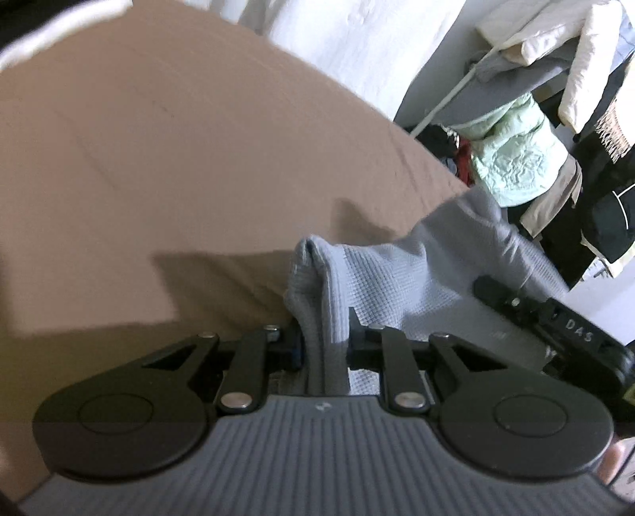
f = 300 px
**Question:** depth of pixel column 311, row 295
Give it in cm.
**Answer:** approx. 12.8 centimetres

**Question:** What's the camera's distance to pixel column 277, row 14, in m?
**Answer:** approx. 0.516 metres

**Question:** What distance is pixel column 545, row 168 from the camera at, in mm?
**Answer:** approx. 980 millimetres

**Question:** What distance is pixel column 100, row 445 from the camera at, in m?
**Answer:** approx. 0.041 metres

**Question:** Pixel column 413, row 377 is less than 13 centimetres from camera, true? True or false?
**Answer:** true

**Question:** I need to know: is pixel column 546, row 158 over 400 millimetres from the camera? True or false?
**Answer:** true

